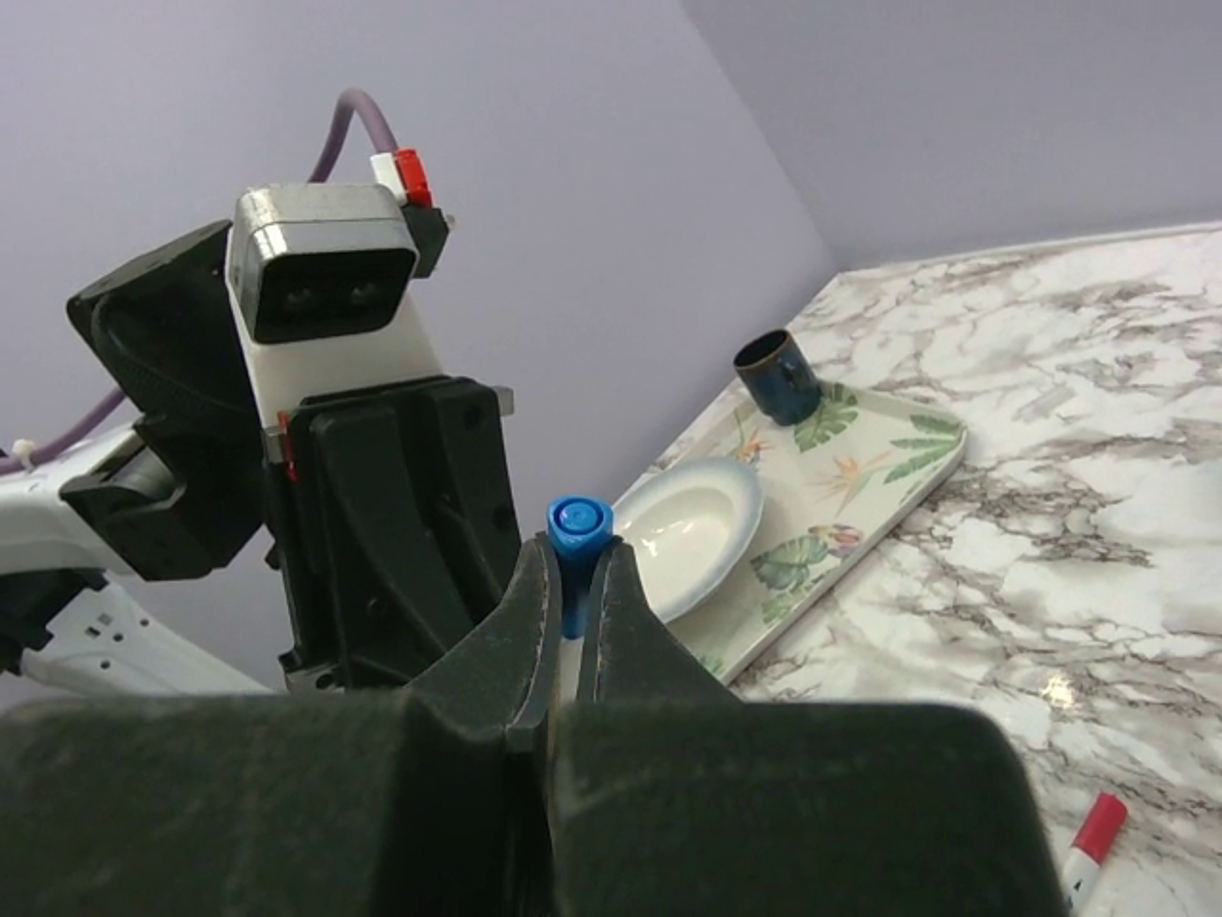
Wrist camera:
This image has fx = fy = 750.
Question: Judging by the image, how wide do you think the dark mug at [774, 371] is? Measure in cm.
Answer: I'd put it at 6.3 cm.

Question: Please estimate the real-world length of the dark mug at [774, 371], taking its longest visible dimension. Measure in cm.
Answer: Around 9.1 cm long.

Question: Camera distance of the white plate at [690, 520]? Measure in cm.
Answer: I'd estimate 70.1 cm.

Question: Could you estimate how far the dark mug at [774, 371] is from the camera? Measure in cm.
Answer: It's about 71.8 cm away.

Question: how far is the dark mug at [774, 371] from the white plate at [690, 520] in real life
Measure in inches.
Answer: approx 6.5 in

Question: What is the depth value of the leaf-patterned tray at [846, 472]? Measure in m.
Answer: Looks like 0.643 m.

